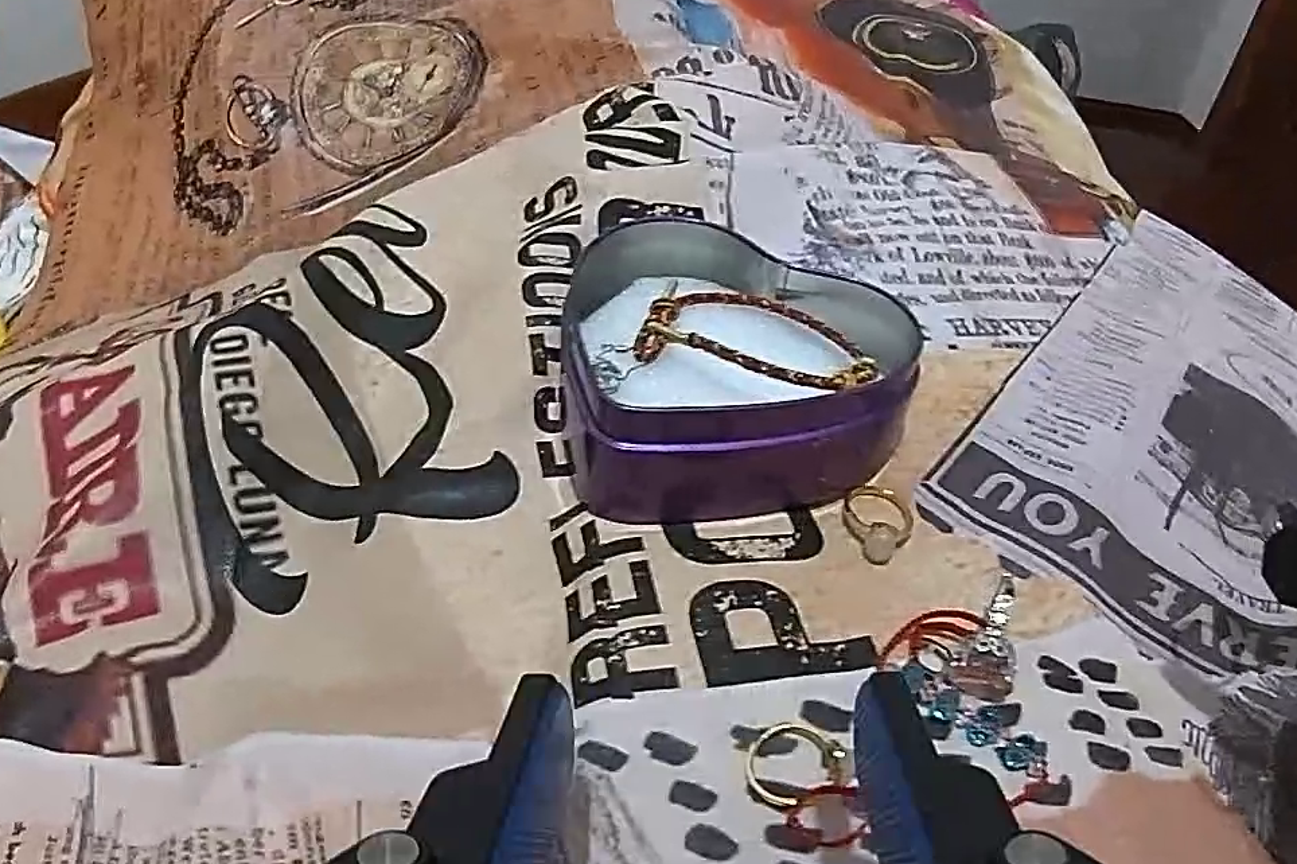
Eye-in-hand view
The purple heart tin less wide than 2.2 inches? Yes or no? no
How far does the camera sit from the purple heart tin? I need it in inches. 7.4
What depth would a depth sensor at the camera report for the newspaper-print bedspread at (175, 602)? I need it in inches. 7.1
